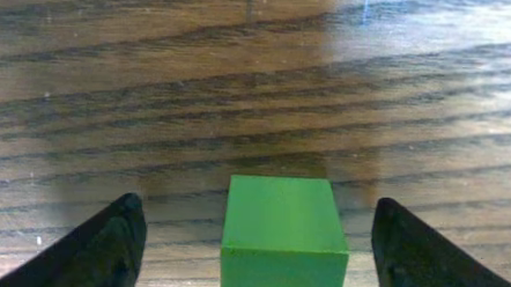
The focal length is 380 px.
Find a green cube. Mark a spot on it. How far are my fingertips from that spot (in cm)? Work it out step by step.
Where the fingertips would meet: pixel (258, 217), depth ≈ 9.9 cm
Green cube: pixel (283, 249), depth ≈ 7.6 cm
Ahead = object depth - fingertip depth = 7.6 - 9.9 = -2.3 cm
Right of the fingertips ≈ 0.5 cm
Down from the fingertips ≈ -0.1 cm
Total distance = sqrt(ahead^2 + right^2 + down^2) = sqrt((-2.3)^2 + 0.5^2 + (-0.1)^2) = 2.4 cm
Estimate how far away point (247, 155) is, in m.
0.097
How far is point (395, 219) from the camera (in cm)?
8.1
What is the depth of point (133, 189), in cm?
10.0
